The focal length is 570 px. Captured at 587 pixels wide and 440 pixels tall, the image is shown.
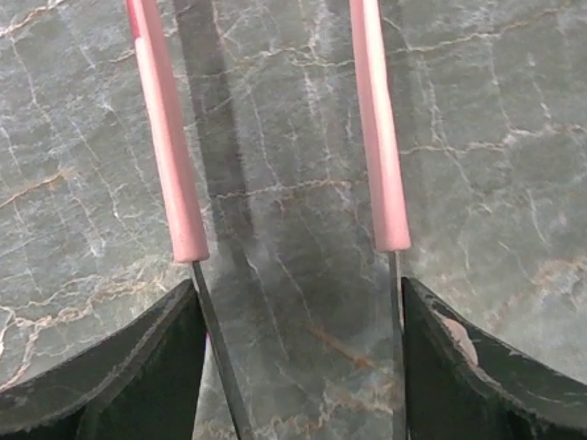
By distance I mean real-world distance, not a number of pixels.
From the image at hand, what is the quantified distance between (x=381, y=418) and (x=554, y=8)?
4.99 inches

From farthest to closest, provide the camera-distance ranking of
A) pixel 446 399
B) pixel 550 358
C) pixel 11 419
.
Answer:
pixel 550 358 > pixel 446 399 > pixel 11 419

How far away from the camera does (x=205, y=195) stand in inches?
6.49

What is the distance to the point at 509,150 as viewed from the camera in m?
0.16

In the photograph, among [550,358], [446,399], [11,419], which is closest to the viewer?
[11,419]

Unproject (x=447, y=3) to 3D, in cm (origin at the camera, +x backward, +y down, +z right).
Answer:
(-16.5, -6.3, 4.5)

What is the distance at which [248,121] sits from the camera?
166mm

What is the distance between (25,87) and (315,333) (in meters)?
0.11

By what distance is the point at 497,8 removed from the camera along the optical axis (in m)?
0.16

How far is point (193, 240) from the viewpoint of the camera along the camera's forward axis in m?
0.15

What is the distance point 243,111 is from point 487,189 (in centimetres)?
7.3

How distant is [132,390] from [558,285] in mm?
120

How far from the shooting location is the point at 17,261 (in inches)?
6.58

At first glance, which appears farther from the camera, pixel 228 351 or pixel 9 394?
pixel 228 351

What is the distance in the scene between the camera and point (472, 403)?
7.9 centimetres

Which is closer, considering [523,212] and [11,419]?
[11,419]

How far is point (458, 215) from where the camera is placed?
0.16 meters

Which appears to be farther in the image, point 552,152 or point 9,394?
point 552,152

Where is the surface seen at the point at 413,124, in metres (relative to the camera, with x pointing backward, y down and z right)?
(-0.162, -0.027, 0.034)

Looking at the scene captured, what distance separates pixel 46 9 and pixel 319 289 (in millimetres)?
117

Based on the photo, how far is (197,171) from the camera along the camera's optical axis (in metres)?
0.17

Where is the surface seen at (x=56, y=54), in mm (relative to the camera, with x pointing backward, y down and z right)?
(-172, -50, -71)

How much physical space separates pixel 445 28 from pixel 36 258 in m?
0.14
